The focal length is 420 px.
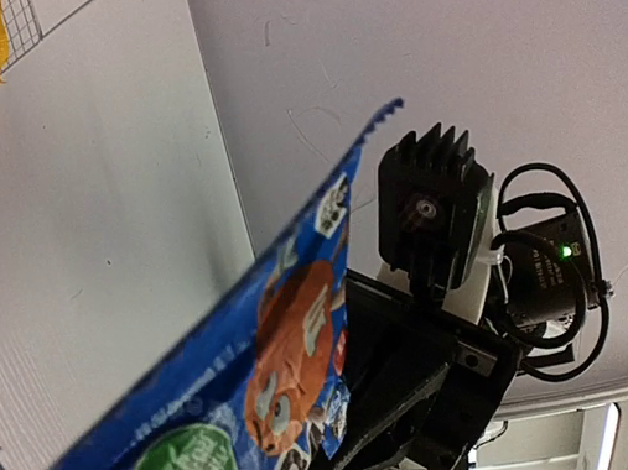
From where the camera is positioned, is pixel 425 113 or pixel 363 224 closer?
pixel 425 113

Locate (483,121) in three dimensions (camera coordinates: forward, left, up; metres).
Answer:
(0.617, -0.270, 0.178)

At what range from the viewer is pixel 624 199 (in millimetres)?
581

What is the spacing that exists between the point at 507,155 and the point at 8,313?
68.0 cm

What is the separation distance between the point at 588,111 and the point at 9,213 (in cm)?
77.3

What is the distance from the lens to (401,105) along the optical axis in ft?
2.114

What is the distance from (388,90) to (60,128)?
48.5 cm

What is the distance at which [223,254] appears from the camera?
2.035 ft

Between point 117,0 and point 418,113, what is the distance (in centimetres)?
47.3

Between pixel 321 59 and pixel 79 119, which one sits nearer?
pixel 79 119

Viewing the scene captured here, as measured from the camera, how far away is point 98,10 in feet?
1.375

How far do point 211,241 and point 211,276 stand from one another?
0.051 meters

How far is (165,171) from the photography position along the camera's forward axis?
0.514 metres

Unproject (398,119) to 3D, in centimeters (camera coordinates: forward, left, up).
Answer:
(64.9, -13.6, 18.4)

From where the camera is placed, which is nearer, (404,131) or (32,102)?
(32,102)

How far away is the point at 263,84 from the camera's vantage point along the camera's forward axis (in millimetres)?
686

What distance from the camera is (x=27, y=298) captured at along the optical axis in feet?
0.960

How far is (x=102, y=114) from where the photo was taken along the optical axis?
0.414 meters

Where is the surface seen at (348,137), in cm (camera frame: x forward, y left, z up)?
(67.9, -5.8, 15.9)

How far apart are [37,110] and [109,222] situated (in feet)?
0.457

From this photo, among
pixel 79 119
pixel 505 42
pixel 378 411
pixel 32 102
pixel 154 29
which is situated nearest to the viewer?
pixel 378 411

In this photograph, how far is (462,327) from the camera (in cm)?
17.6

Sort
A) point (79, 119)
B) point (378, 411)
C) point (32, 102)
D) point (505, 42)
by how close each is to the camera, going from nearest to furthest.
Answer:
1. point (378, 411)
2. point (32, 102)
3. point (79, 119)
4. point (505, 42)
